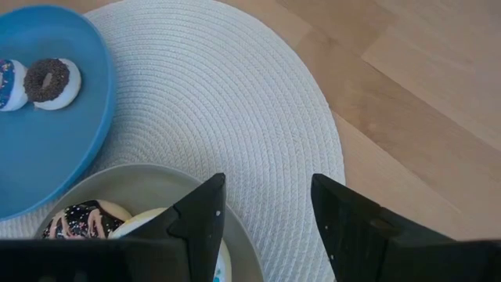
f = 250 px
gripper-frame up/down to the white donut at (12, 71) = Up: 35 mm.
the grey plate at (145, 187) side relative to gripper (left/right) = Left.
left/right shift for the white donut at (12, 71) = Left: 231 mm.
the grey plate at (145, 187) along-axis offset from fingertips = 80 mm.
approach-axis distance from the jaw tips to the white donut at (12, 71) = 143 mm.
